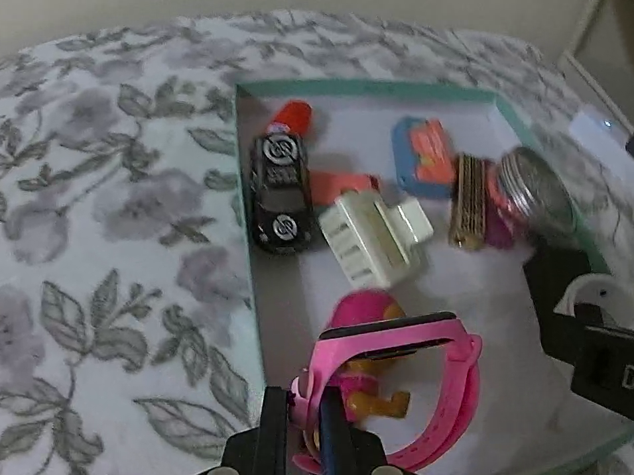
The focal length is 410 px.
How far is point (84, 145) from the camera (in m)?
0.275
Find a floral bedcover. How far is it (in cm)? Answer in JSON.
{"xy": [12, 322], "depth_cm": 20.4}
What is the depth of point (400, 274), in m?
0.203
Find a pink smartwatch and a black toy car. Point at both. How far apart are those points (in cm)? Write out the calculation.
Pink smartwatch: pixel (377, 340), depth: about 11.8 cm
Black toy car: pixel (282, 205), depth: about 20.9 cm
Gap in the image plane: about 6.8 cm
Depth gap = 20.9 - 11.8 = 9.1 cm
Total distance = sqrt(gap in the image plane^2 + depth gap^2) = sqrt(6.8^2 + 9.1^2) = 11.4 cm
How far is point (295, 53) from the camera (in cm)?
35.0
